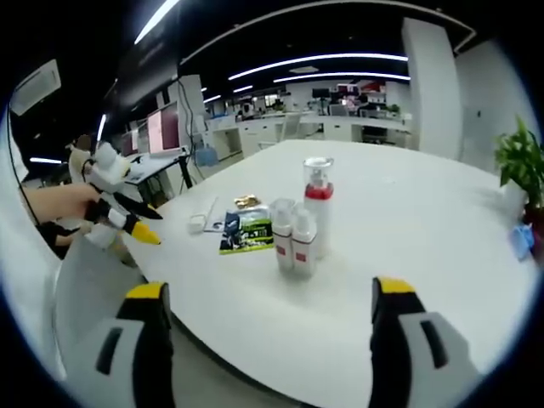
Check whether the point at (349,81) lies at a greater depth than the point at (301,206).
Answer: Yes
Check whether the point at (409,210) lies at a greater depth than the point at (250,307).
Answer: Yes
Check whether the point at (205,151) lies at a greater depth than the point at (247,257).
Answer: Yes
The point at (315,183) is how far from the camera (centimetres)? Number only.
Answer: 23.5
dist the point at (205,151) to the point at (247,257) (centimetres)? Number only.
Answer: 352.0
